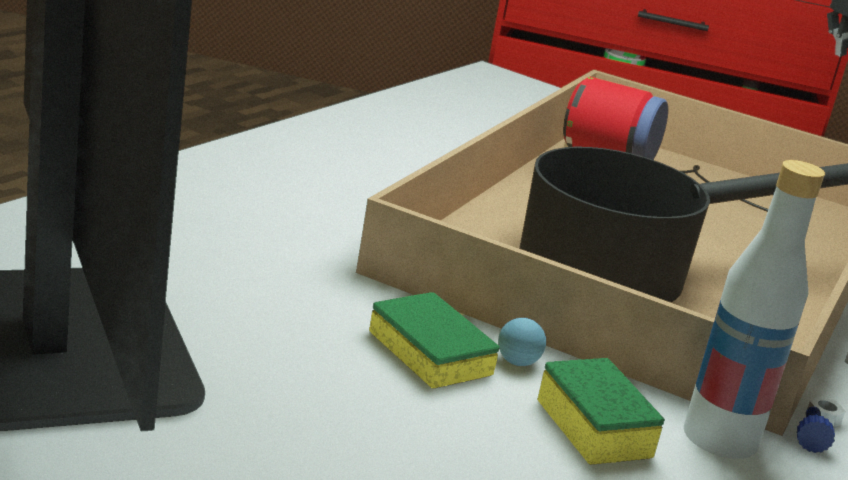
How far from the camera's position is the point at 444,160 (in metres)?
1.247

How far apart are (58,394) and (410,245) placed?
355mm

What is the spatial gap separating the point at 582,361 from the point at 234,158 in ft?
1.713

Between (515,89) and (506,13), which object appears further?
(506,13)

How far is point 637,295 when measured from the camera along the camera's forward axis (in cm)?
103.8

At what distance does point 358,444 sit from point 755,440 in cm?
31.0

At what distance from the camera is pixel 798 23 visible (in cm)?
220.8

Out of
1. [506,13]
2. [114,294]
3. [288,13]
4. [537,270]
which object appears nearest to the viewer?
[114,294]

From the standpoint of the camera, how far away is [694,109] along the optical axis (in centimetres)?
158.1

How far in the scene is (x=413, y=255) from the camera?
3.692ft

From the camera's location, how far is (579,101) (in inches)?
54.46

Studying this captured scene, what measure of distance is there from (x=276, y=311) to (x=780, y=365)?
412 millimetres

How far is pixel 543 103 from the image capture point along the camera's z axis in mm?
1469

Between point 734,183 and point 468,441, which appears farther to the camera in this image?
point 734,183

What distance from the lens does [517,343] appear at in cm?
102.9

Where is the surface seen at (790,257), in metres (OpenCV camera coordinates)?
(0.266, 0.013, 0.916)

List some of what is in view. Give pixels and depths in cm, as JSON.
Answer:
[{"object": "bolt", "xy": [815, 431], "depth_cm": 99.5}, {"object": "nut", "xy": [829, 409], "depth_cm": 105.6}]

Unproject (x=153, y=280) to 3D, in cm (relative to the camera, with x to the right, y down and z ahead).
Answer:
(-14.4, 2.2, 67.4)
